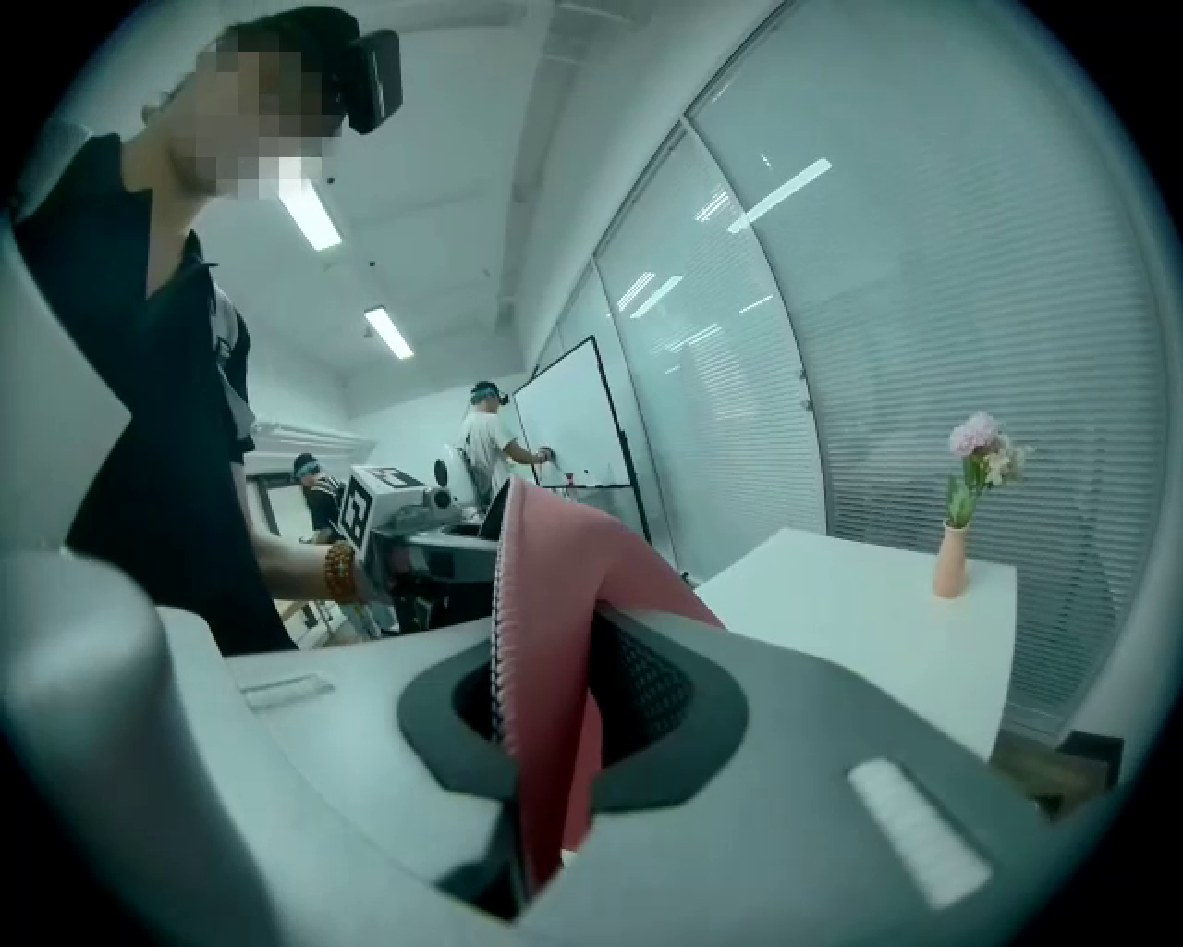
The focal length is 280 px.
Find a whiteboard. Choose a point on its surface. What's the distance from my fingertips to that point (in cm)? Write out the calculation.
Where the fingertips would meet: at (570, 596), depth ≈ 10.7 cm
Whiteboard: at (564, 405), depth ≈ 195.2 cm
Forward = object depth - fingertip depth = 195.2 - 10.7 = 184.5 cm
Right of the fingertips ≈ -15.9 cm
Down from the fingertips ≈ -47.7 cm
Distance = √(forward² + right² + down²) = √(184.5² + (-15.9)² + (-47.7)²) = 191.2 cm
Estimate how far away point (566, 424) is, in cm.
200.5
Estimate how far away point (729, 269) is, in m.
0.904
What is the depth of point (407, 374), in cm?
394.0
